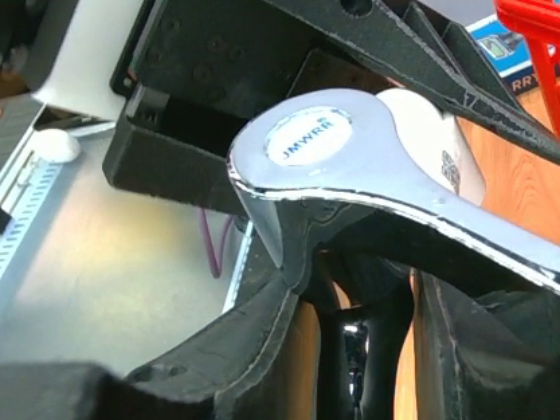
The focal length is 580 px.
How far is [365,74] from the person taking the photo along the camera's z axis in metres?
0.194

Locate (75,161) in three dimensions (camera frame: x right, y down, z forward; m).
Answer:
(-0.287, -0.070, 0.874)

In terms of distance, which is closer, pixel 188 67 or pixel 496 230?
pixel 496 230

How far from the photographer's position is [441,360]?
0.253 ft

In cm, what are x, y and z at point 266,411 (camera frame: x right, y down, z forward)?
(-0.1, 2.4, 7.2)

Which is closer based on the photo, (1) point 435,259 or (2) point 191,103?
(1) point 435,259

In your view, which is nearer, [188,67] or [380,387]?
[380,387]

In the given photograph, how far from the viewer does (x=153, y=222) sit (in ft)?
2.358

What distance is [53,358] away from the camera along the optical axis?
64.7cm

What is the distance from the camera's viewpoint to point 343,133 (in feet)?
0.312

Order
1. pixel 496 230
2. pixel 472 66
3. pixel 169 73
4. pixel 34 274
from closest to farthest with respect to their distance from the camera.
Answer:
pixel 496 230, pixel 169 73, pixel 472 66, pixel 34 274

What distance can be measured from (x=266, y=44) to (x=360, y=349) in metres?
0.107

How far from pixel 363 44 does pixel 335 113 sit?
68 millimetres

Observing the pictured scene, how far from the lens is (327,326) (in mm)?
106

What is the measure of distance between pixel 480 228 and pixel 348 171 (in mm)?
22

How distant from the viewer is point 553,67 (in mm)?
360

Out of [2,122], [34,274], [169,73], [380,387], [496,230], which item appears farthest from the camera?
[2,122]

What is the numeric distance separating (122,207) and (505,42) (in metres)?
0.506

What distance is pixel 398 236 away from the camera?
8.6 centimetres

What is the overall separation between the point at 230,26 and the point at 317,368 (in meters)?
0.103

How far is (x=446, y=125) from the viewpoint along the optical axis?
0.154 m

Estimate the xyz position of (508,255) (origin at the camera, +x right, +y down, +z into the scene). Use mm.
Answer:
(32, 6, 76)

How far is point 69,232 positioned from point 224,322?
72.4 centimetres
